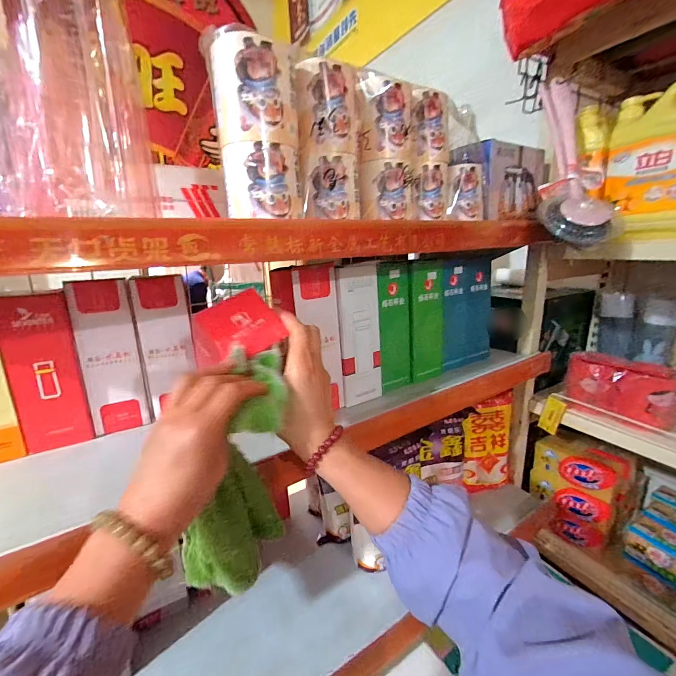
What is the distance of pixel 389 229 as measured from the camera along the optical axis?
1.322 feet

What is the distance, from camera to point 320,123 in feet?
1.176

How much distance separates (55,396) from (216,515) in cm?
30.4

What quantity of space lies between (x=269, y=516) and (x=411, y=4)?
192.4cm

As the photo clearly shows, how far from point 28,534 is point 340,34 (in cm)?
237.6

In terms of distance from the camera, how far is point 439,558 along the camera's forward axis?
10.90 inches

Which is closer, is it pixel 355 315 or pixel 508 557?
pixel 508 557

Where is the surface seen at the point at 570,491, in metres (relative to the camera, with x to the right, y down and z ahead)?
(0.537, 0.355, 0.797)

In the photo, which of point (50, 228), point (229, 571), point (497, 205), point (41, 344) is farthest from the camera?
point (497, 205)

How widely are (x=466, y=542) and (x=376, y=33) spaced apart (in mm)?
2092

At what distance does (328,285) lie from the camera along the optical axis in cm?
48.9

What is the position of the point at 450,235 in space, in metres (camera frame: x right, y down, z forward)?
(0.154, -0.141, 0.475)

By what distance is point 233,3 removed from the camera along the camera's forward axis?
1.653ft

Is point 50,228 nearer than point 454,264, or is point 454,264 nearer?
point 50,228

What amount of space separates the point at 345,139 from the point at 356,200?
6.5 centimetres

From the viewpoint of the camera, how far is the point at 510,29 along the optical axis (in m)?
0.574

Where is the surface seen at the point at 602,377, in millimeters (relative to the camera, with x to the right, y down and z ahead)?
(506, 75, 661)

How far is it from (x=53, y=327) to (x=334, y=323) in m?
0.358

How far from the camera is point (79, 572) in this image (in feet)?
0.700

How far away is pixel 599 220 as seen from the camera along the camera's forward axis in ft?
1.730

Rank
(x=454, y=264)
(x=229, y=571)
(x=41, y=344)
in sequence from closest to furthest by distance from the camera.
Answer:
(x=229, y=571) < (x=41, y=344) < (x=454, y=264)

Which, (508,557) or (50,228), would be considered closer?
(50,228)

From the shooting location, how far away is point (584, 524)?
776 mm
